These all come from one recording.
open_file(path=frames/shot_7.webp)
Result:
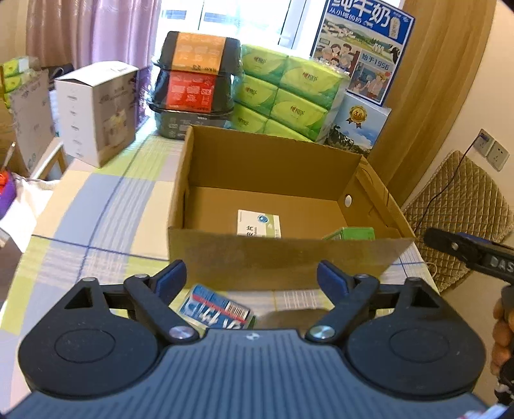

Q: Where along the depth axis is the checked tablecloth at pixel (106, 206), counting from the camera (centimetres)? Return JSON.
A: {"answer_cm": 35.8}
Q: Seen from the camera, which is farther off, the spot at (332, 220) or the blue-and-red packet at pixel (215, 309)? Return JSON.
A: {"answer": "spot at (332, 220)"}
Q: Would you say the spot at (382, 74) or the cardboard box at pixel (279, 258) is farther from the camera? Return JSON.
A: {"answer": "spot at (382, 74)"}
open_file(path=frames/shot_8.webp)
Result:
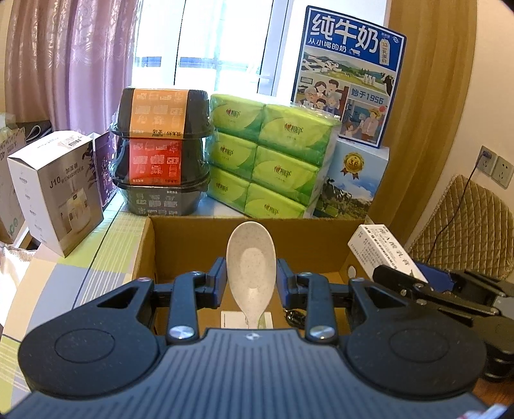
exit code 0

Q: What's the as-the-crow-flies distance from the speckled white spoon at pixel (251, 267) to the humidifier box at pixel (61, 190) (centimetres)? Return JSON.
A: {"answer_cm": 34.2}
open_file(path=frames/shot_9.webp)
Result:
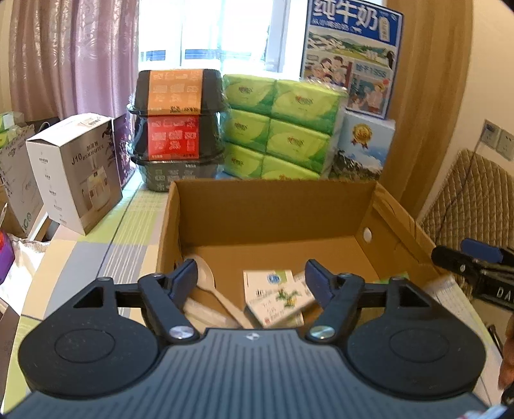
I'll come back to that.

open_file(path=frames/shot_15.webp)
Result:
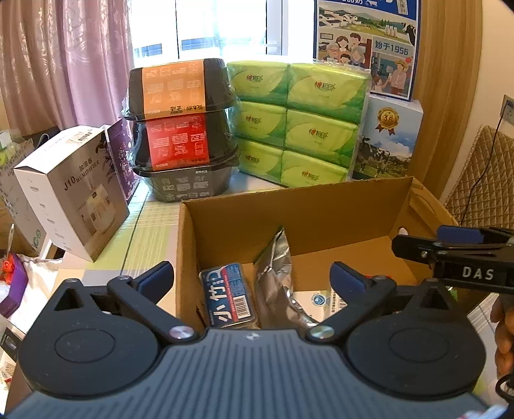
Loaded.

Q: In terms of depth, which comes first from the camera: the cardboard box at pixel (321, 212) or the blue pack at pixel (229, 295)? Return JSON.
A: {"answer": "blue pack"}
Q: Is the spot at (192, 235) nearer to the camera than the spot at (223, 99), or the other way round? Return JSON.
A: {"answer": "spot at (192, 235)"}
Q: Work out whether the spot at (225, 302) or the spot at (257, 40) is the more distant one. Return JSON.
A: {"answer": "spot at (257, 40)"}
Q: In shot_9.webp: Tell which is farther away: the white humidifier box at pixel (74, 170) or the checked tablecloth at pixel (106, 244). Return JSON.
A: {"answer": "checked tablecloth"}
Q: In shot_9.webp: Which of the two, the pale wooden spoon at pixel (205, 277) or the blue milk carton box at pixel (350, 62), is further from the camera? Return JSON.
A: {"answer": "blue milk carton box"}
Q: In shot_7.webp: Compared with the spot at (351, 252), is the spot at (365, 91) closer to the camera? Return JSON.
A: {"answer": false}
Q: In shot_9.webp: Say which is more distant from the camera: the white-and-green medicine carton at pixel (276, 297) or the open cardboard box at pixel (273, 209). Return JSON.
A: {"answer": "open cardboard box"}
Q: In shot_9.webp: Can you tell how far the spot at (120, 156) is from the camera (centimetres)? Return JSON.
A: {"answer_cm": 44.8}
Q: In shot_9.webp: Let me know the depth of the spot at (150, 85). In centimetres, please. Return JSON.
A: {"answer_cm": 37.0}
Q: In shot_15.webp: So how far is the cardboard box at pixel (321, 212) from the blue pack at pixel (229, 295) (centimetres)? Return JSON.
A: {"answer_cm": 15.5}
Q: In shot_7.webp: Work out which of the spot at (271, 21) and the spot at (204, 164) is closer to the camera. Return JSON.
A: {"answer": "spot at (204, 164)"}
